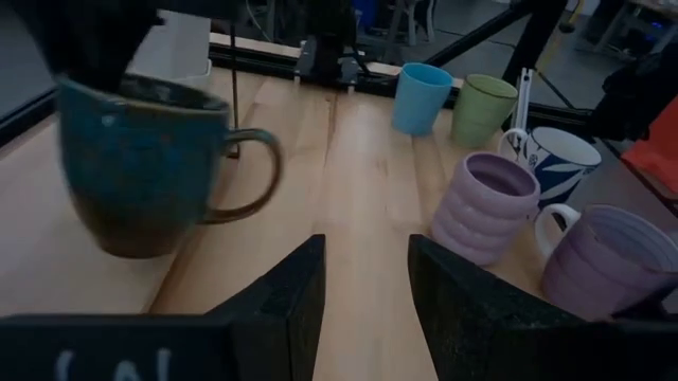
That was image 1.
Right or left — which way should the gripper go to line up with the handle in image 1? Right
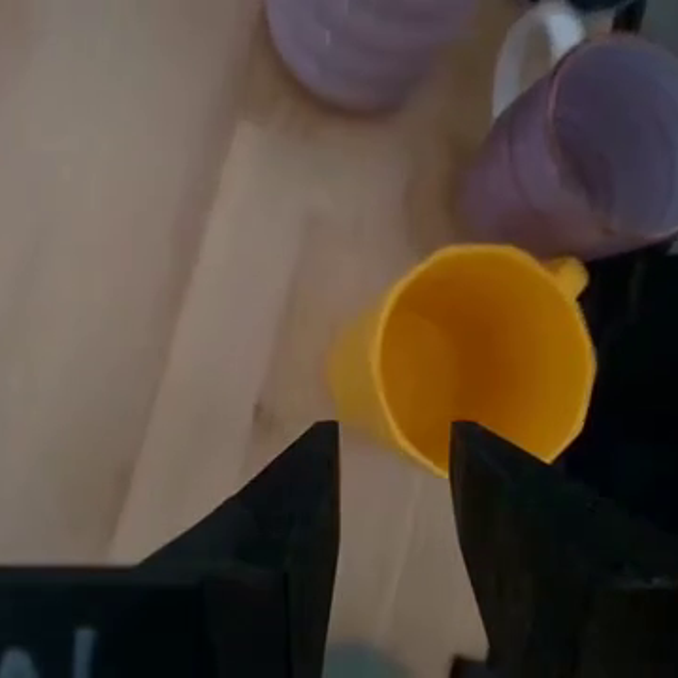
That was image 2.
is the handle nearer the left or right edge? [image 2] Right
